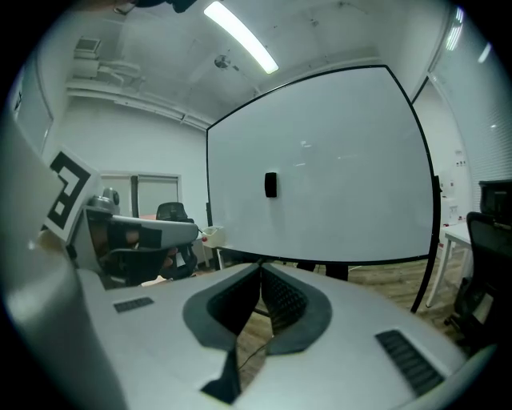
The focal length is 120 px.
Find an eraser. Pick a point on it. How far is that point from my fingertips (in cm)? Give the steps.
Where the fingertips would meet: pixel (250, 261), depth ≈ 10.7 cm
Eraser: pixel (270, 185), depth ≈ 51.4 cm
Ahead = object depth - fingertip depth = 51.4 - 10.7 = 40.7 cm
Right of the fingertips ≈ 6.3 cm
Down from the fingertips ≈ -13.4 cm
Distance = √(ahead² + right² + down²) = √(40.7² + 6.3² + (-13.4)²) = 43.3 cm
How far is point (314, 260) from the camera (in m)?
0.458
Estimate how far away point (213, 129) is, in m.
0.754
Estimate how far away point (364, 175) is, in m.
0.348
